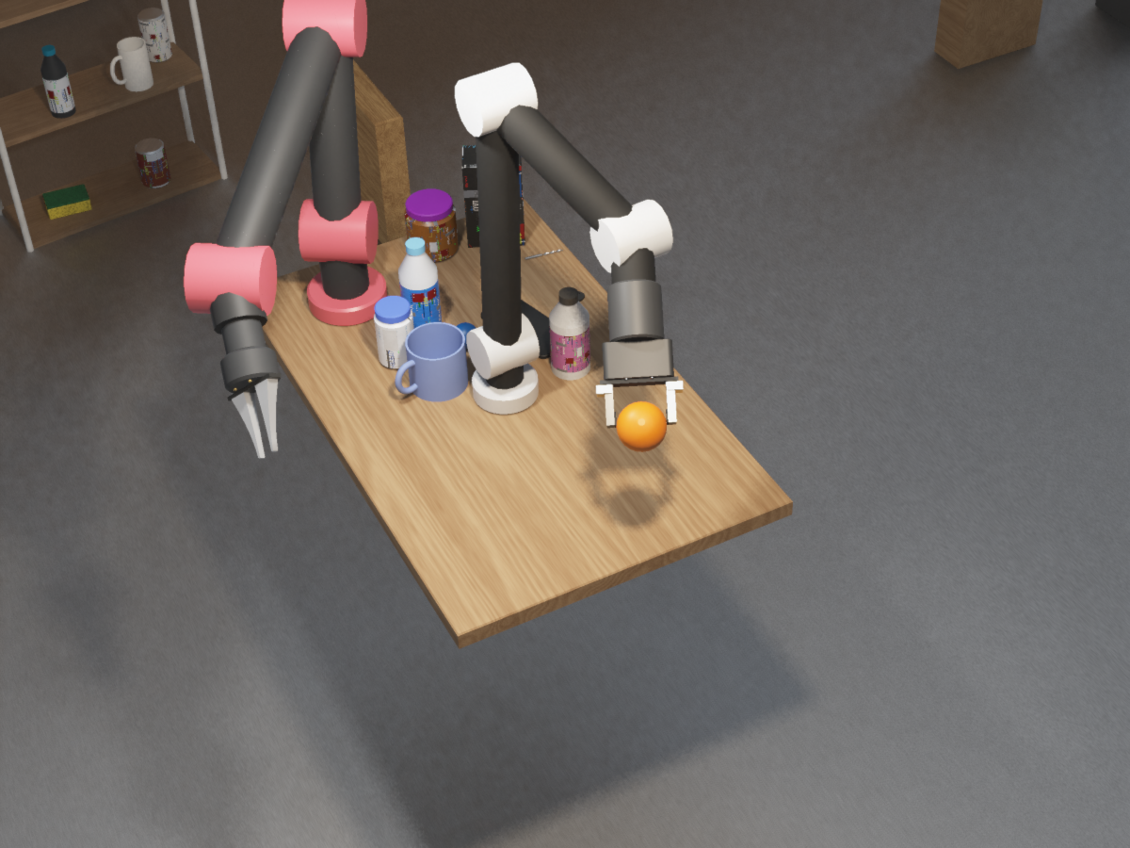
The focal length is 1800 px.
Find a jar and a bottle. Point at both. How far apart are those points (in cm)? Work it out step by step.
Jar: pixel (432, 222), depth ~ 298.2 cm
Bottle: pixel (420, 284), depth ~ 280.9 cm
Gap across the image ~ 11.5 cm
Depth gap = 298.2 - 280.9 = 17.3 cm
Distance = sqrt(gap across the image**2 + depth gap**2) = sqrt(11.5**2 + 17.3**2) = 20.8 cm
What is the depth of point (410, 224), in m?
3.00
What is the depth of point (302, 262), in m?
4.39
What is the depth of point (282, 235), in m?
4.48
